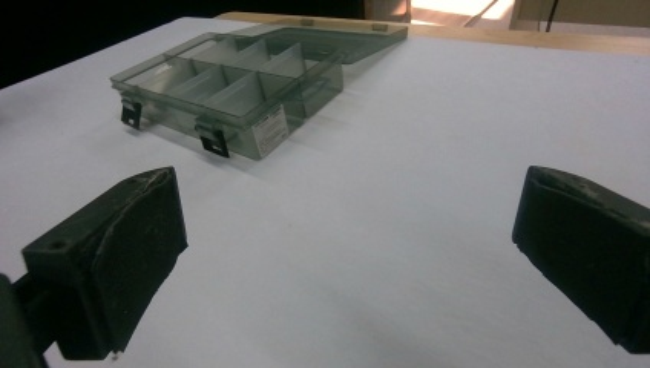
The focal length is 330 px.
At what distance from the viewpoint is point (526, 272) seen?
16.1cm

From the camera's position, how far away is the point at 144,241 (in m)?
0.073

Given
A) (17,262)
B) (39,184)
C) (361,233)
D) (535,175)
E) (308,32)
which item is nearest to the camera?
(535,175)

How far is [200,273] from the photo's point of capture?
190mm

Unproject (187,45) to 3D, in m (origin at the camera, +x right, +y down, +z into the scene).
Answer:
(-0.158, -0.161, 0.385)

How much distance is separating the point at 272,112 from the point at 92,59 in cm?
45.1

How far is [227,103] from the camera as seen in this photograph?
0.271m

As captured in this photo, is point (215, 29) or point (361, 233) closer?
point (361, 233)

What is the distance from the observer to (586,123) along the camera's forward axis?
0.767 ft

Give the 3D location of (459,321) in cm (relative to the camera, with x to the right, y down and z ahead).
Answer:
(6.1, 6.2, 14.9)

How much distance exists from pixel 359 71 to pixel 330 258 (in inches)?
9.31

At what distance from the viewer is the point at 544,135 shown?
231mm

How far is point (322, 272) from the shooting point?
179mm

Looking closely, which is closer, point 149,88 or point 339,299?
point 339,299

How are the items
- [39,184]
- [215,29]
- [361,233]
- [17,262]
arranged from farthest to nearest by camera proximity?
1. [215,29]
2. [39,184]
3. [17,262]
4. [361,233]

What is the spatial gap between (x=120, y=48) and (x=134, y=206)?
614 millimetres

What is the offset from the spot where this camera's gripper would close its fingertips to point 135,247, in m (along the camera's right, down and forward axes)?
(-0.048, 0.007, -0.043)

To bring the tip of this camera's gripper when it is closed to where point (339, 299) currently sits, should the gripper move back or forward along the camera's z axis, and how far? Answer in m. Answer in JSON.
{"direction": "forward", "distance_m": 0.054}

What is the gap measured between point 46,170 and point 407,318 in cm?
32.8

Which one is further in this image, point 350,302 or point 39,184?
point 39,184

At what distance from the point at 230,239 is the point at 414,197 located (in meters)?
0.117

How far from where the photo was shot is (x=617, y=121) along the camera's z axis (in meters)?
0.229

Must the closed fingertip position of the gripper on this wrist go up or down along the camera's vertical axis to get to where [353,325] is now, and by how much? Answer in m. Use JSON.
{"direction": "down", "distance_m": 0.060}

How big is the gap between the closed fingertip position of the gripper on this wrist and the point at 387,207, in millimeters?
97

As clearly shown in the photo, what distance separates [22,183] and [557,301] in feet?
1.301

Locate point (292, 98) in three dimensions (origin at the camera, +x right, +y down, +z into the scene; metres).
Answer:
(-0.026, -0.068, 0.267)

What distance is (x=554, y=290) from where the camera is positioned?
0.153 meters
